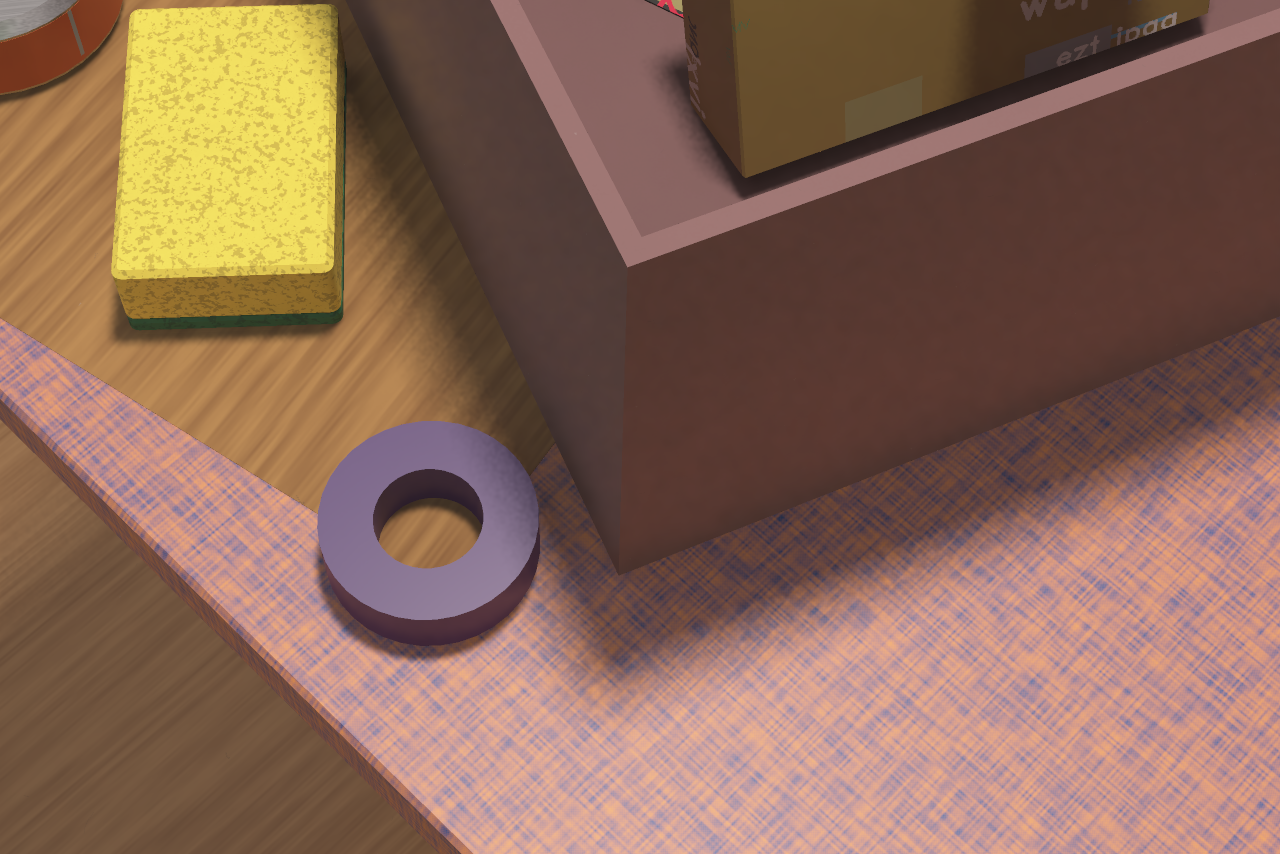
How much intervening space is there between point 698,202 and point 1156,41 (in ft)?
0.56

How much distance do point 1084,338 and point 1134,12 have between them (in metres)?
0.14

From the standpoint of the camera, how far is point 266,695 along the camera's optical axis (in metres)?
1.53

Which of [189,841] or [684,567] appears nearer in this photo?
[684,567]

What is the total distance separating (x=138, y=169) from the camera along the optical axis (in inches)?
26.76

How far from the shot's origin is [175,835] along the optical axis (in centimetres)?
148.6

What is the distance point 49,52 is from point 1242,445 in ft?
1.31

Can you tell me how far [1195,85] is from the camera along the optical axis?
1.791 ft

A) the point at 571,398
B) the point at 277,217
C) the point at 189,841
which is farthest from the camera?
the point at 189,841

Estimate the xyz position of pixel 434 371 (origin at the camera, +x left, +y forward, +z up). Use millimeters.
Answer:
(64, 686, 17)

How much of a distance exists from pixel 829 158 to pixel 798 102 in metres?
0.04

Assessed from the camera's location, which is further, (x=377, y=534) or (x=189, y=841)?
(x=189, y=841)

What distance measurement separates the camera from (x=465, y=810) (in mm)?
620

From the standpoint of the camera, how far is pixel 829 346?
1.914 feet

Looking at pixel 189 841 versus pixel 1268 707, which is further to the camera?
pixel 189 841

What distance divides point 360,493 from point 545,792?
0.10 m

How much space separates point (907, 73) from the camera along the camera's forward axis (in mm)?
703

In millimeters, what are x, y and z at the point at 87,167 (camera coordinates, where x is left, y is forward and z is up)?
(180, 719, 84)

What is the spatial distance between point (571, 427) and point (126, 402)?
14.3cm

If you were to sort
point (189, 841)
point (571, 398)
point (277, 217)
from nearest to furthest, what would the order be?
1. point (571, 398)
2. point (277, 217)
3. point (189, 841)

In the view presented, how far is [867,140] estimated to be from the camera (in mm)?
727

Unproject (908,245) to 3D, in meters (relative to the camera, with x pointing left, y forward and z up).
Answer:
(-0.067, 0.554, 0.045)

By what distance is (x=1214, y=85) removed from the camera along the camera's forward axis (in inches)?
21.66
